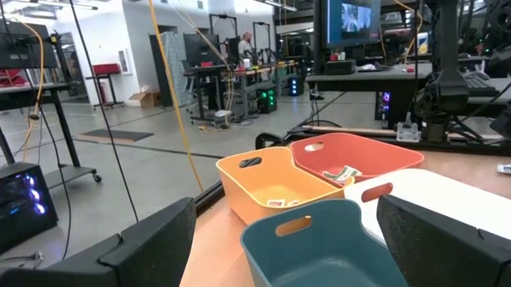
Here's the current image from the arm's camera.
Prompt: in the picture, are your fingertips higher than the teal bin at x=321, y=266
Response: yes

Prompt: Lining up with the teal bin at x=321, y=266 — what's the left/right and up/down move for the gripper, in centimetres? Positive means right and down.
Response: (6.6, 18.5)

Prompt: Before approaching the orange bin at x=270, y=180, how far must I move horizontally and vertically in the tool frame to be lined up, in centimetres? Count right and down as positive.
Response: (1.1, 17.2)

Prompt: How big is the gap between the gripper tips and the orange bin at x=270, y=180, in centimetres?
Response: 43.3

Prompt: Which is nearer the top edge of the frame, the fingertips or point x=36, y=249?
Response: the fingertips

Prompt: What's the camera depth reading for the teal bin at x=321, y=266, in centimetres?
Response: 33.8

